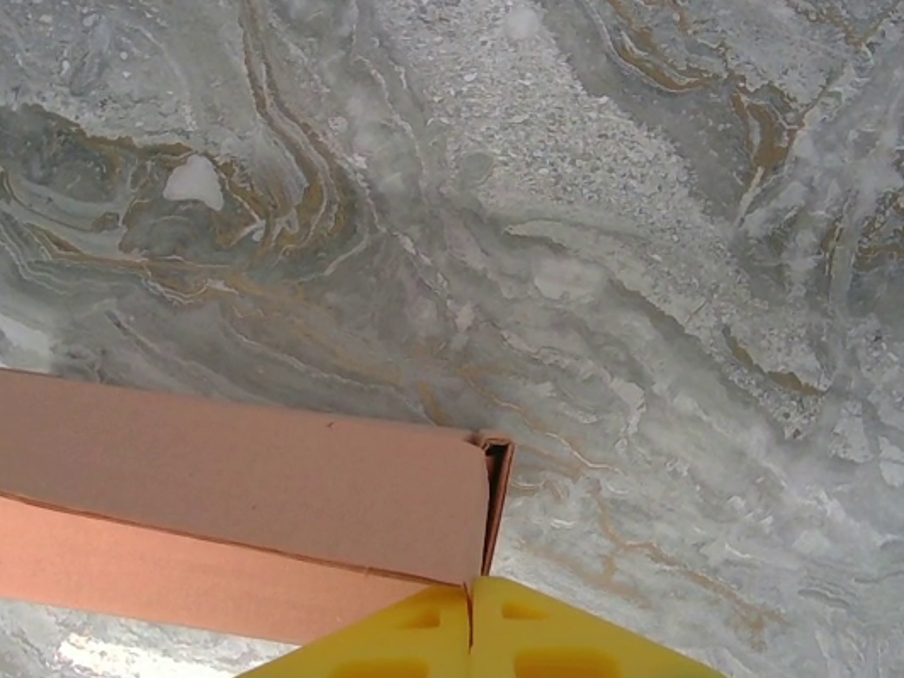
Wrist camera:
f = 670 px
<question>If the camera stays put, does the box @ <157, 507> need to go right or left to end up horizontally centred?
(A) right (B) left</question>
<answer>A</answer>
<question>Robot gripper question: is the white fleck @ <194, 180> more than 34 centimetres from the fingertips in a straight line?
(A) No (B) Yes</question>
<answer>A</answer>
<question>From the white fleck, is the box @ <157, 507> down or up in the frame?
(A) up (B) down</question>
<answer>B</answer>
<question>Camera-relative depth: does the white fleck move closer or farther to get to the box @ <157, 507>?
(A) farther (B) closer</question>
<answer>B</answer>
